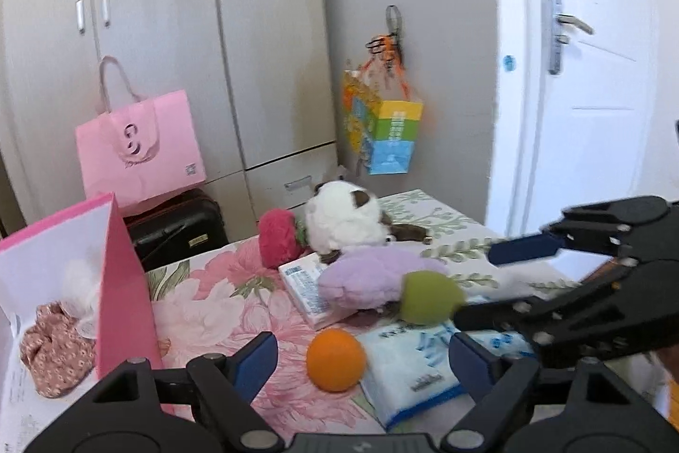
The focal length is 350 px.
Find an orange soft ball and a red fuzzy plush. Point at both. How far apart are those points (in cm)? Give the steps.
Orange soft ball: at (336, 357), depth ≈ 21.9 cm
Red fuzzy plush: at (278, 244), depth ≈ 33.0 cm
Offset in the image plane ≈ 9.8 cm
Depth offset = 33.0 − 21.9 = 11.1 cm
Distance = √(offset in the image plane² + depth offset²) = √(9.8² + 11.1²) = 14.8 cm
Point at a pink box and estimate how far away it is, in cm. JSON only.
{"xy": [67, 234], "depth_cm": 26.3}
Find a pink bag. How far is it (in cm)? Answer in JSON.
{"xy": [139, 150], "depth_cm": 70.0}
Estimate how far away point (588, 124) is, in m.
0.77
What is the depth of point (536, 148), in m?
0.71
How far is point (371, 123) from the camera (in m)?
0.78
